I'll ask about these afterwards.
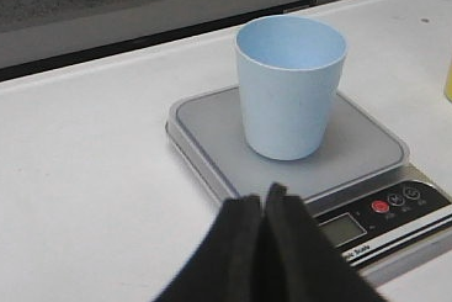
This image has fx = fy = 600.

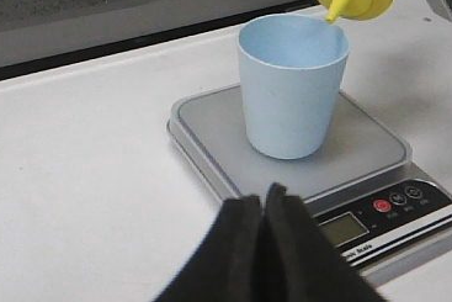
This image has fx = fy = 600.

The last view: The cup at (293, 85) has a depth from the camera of 376 mm.
